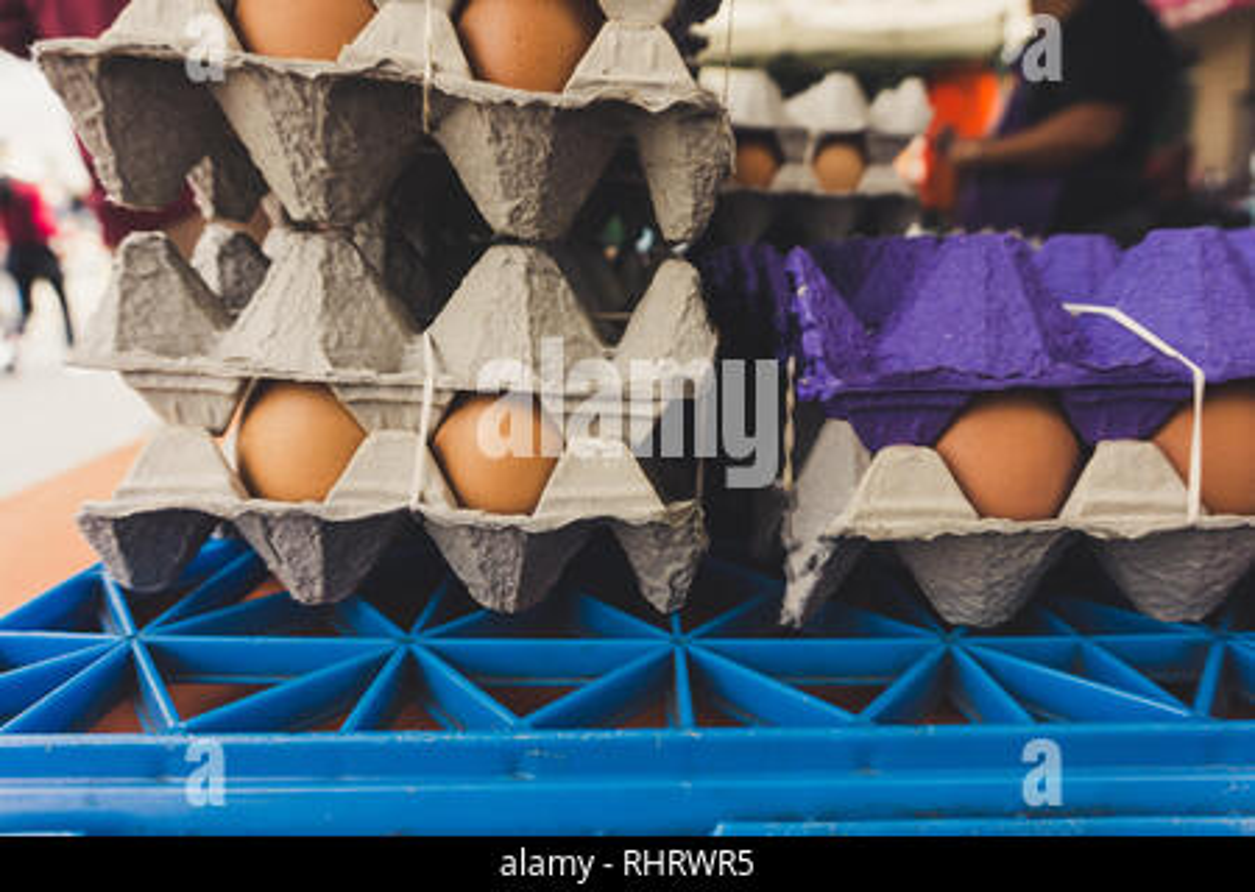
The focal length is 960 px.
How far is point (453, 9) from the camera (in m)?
0.319
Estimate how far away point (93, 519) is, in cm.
33.5
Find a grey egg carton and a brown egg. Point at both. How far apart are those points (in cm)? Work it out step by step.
Grey egg carton: at (375, 330), depth: about 32.7 cm
Brown egg: at (1013, 455), depth: about 31.8 cm
Gap in the image plane: about 21.8 cm
Depth gap = 32.7 - 31.8 = 0.9 cm
Total distance = sqrt(gap in the image plane^2 + depth gap^2) = sqrt(21.8^2 + 0.9^2) = 21.8 cm
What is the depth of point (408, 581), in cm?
40.2
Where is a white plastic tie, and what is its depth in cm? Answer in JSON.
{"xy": [1197, 391], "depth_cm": 31.0}
